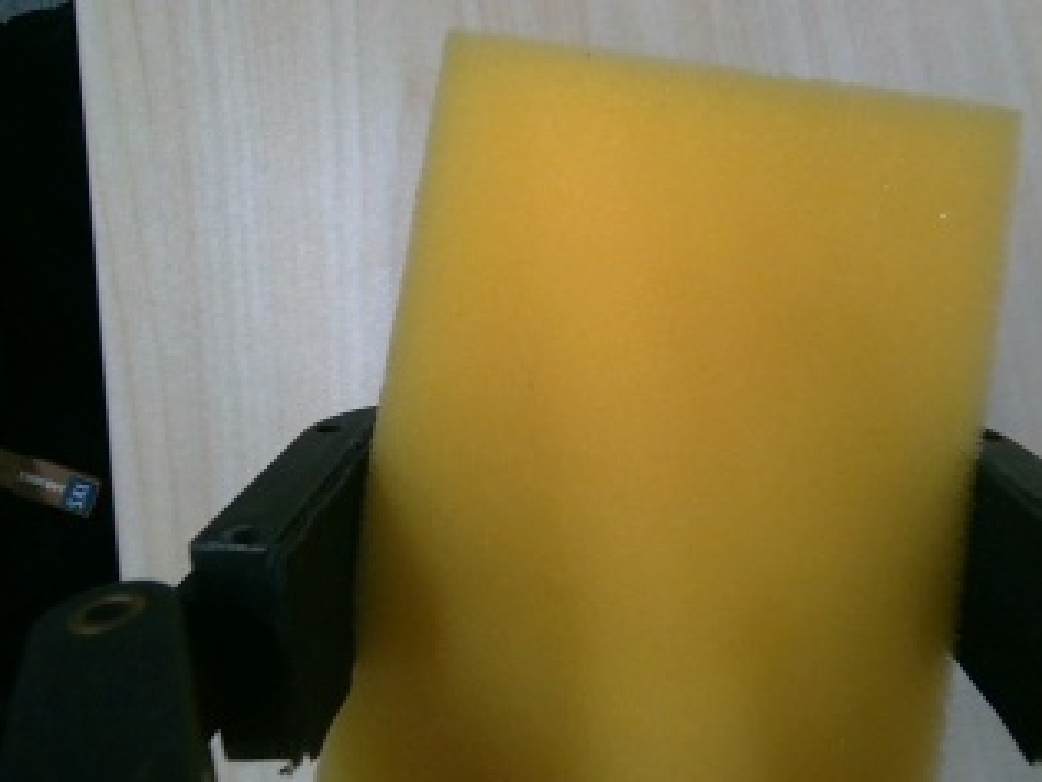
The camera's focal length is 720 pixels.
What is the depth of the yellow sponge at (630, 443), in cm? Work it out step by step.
Real size ~ 6.6 cm
Edges: (380, 409), (965, 489)
Size in pixels = sqrt((965 - 380)**2 + (489 - 409)**2) = 590 px
Depth = focal length * real size / size in pixels = 720 * 6.6 / 590 = 8.1 cm
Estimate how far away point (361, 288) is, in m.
0.141
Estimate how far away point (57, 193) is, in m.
0.243
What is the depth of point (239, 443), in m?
0.139
